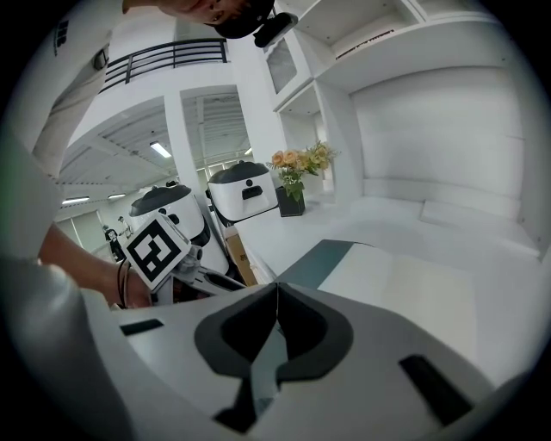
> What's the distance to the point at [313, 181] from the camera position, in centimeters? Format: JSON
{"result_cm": 74.9}
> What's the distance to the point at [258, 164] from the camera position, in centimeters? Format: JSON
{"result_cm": 105.4}
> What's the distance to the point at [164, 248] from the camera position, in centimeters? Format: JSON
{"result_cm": 11.2}
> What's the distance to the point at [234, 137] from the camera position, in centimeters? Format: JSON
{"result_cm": 376.1}
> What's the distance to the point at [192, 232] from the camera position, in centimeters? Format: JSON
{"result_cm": 86.2}
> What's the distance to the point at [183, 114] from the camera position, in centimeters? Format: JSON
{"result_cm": 116.0}
